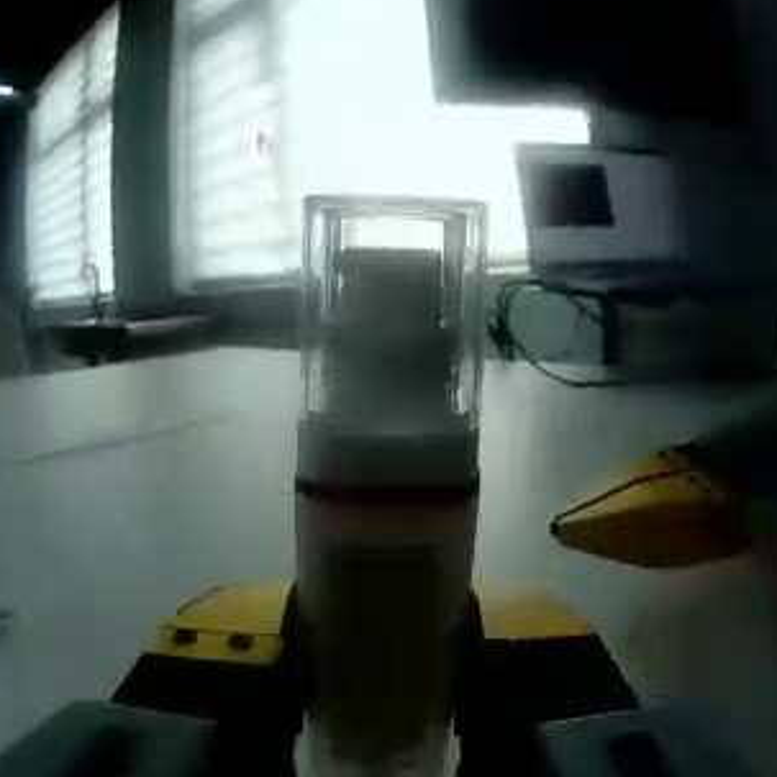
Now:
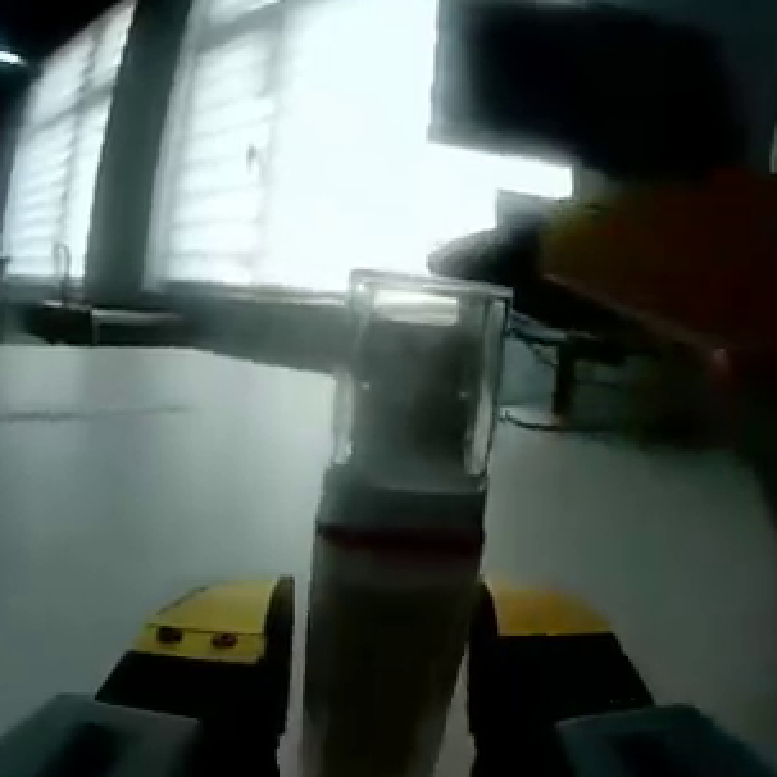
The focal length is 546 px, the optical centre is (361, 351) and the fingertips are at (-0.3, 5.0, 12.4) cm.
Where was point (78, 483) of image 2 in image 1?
[119, 522]
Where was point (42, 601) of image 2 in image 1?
[87, 666]
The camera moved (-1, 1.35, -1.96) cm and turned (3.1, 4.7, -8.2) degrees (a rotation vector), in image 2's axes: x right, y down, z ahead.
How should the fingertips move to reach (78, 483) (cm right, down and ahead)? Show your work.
Match in image 1: (119, 522)
Lens distortion: too large to triangulate
Estimated depth ≈ 29.6 cm
Right of the camera ≈ -17.4 cm
Down from the camera ≈ 8.1 cm
Offset = (right, down, depth) - fingertips = (-17.4, 8.1, 29.6) - (-0.3, 5.0, 12.4) = (-17.1, 3.1, 17.2) cm
Would closing now pinch that exact spot? no
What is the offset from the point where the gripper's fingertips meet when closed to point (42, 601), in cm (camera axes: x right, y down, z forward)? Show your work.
Match in image 1: (87, 666)
Lens distortion: too large to triangulate
Estimated depth ≈ 16.3 cm
Right of the camera ≈ -11.9 cm
Down from the camera ≈ 9.3 cm
Offset = (right, down, depth) - fingertips = (-11.9, 9.3, 16.3) - (-0.3, 5.0, 12.4) = (-11.6, 4.3, 3.9) cm
Would closing now pinch that exact spot? no
